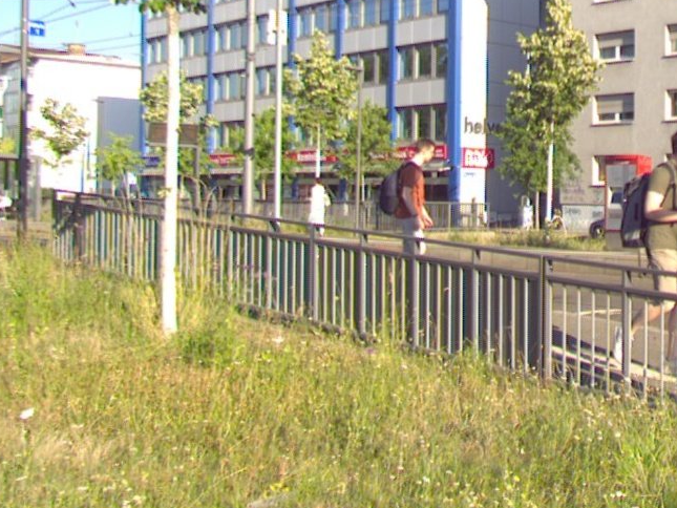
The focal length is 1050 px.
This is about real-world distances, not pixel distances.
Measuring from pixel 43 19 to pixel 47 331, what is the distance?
798 cm

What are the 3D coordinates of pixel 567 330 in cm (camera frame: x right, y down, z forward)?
(149, 50, 678)

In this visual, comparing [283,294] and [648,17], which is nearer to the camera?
[283,294]

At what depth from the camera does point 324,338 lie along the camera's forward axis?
30.2ft

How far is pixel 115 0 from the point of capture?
825cm

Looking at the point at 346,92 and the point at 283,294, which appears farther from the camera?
the point at 346,92

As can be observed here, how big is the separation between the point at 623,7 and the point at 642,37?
1.83 meters

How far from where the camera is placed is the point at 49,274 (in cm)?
1118

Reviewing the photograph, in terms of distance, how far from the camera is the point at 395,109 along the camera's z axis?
58531 mm

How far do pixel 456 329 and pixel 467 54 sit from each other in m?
48.4

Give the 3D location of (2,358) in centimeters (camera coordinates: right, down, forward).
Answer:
(-243, 74, 870)

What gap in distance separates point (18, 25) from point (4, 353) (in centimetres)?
756

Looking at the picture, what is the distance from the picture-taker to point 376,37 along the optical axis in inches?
2354

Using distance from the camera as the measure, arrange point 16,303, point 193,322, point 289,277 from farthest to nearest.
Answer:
1. point 16,303
2. point 289,277
3. point 193,322

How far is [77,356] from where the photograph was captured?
8663mm

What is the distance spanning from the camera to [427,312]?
803 cm

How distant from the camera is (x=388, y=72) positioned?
58.7 meters

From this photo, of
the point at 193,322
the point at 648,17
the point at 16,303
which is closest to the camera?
the point at 193,322

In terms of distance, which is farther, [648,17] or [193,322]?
[648,17]

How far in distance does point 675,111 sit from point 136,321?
40.1 m

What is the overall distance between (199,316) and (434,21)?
4909 cm

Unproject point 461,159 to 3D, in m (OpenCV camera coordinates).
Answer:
(6.40, -4.79, 54.64)

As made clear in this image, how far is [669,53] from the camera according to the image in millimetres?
43251
